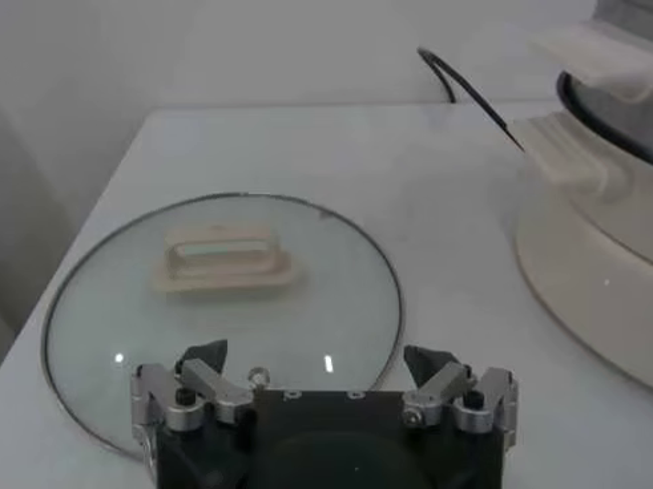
[request] Of the two, point (474, 194) and the lid @ (225, 299), which one is farther back? Use a full sentence.
[reply] In this photo, of point (474, 194) and the lid @ (225, 299), the more distant one is point (474, 194).
[request] If you stretched a string from point (474, 194) straight to the lid @ (225, 299), how long would it be in cm? Use a full sentence.
[reply] The actual distance between point (474, 194) and the lid @ (225, 299) is close to 29 cm.
[request] What's the camera depth reading for point (334, 293) in cm? Use a full sentence.
[reply] The estimated depth of point (334, 293) from the camera is 36 cm.
[request] How far does point (160, 293) lie from the point of view of this shot in cm? Use a full sentence.
[reply] From the viewpoint of this photo, point (160, 293) is 35 cm away.
